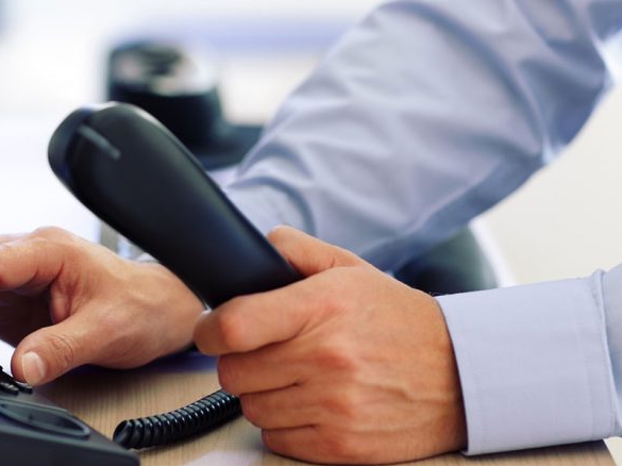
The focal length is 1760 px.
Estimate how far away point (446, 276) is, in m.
1.35
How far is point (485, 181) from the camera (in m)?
1.40
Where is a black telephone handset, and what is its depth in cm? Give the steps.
Location: (166, 230)
Endpoints: (114, 102), (238, 413)
Size in the image = sqrt((238 - 114)**2 + (413 - 102)**2) = 335 px
Real size ~ 17.3 cm
Depth = focal length * real size / size in the image = 1760 * 17.3 / 335 = 90.9 cm
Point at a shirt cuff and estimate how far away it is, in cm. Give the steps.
Location: (533, 364)
Endpoints: (511, 287), (555, 442)
Size in the image = sqrt((555 - 511)**2 + (442 - 287)**2) = 161 px
Real size ~ 9.5 cm
Depth = focal length * real size / size in the image = 1760 * 9.5 / 161 = 103.9 cm
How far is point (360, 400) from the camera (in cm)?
101.9
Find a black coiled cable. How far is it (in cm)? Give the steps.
Location: (178, 422)
Endpoints: (114, 440), (240, 403)
Size in the image = sqrt((240 - 114)**2 + (440 - 403)**2) = 131 px
Real size ~ 7.8 cm
Depth = focal length * real size / size in the image = 1760 * 7.8 / 131 = 104.8 cm
